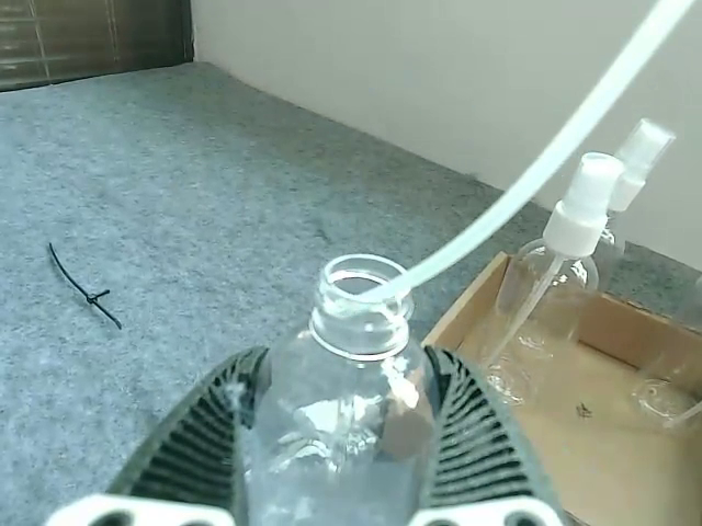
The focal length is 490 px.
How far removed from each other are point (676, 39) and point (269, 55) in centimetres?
42.6

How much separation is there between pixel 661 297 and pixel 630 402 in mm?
122

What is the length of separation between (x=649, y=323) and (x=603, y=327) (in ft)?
0.081

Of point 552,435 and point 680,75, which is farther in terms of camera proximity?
point 680,75

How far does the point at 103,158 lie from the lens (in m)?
0.447

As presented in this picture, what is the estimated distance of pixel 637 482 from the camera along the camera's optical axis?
9.47 inches

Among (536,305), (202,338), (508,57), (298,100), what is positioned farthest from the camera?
(298,100)

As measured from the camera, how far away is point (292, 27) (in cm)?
55.8

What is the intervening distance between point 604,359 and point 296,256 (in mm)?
214

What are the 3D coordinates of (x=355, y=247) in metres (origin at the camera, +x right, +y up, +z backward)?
(-0.005, 0.013, -0.378)

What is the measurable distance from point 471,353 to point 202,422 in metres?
0.229

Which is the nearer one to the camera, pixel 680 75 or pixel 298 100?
pixel 680 75

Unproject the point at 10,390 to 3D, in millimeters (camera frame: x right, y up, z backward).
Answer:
(-175, -63, -246)

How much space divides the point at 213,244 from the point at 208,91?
325mm

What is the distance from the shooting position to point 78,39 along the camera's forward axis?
59.4cm

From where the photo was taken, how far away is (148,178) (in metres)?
0.428

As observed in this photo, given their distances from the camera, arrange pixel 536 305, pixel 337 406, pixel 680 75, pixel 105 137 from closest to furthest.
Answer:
pixel 337 406 < pixel 536 305 < pixel 680 75 < pixel 105 137

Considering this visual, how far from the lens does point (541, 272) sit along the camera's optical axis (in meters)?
0.229

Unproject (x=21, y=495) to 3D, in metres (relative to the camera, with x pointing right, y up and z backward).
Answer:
(-0.143, -0.098, -0.206)

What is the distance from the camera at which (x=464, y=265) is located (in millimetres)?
373

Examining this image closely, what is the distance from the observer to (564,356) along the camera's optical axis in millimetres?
304

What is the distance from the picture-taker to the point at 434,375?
0.110m

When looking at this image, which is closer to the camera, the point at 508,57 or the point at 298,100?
the point at 508,57
